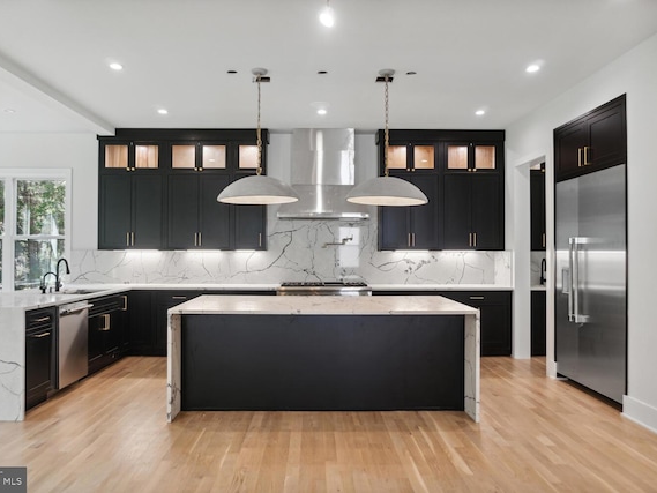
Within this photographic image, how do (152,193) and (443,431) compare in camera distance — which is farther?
(152,193)

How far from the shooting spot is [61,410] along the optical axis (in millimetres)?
3679

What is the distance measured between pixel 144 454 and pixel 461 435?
214cm

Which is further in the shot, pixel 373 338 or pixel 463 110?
pixel 463 110

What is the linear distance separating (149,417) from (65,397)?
42.5 inches

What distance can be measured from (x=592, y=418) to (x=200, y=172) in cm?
503

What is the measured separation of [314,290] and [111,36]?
11.0ft

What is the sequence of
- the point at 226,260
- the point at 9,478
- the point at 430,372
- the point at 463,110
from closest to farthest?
the point at 9,478
the point at 430,372
the point at 463,110
the point at 226,260

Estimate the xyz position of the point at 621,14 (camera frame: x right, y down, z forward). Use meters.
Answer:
(2.00, -1.58, 3.14)

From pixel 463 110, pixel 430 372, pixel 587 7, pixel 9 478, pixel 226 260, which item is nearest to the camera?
pixel 9 478

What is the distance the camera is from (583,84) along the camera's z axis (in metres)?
4.36

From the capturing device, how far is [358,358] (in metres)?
3.69

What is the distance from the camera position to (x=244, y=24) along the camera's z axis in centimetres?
320

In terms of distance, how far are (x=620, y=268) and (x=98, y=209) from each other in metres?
5.94

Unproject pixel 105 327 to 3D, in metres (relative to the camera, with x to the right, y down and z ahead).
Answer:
(-2.50, 0.91, 5.00)

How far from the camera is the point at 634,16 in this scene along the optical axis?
125 inches

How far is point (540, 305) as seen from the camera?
235 inches

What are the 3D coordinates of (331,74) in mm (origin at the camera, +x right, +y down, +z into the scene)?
(30, -1562, 4104)

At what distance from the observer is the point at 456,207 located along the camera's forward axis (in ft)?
19.9

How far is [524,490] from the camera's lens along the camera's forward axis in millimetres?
2481

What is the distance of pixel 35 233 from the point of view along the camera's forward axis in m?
6.12

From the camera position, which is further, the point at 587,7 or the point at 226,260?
the point at 226,260

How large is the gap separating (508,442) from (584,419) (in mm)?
932
